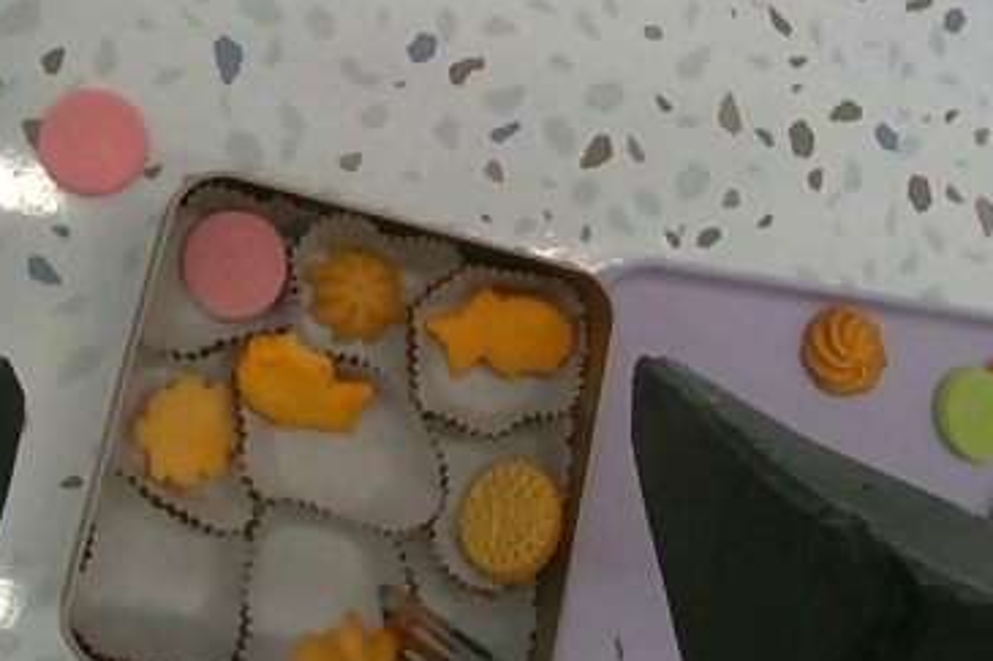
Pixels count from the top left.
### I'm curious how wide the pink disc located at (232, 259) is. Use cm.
About 4.3 cm

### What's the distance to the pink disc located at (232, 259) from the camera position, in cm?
About 42.9 cm

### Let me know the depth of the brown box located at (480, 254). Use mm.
About 437 mm

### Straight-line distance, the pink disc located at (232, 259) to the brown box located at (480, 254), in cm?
About 10.1 cm

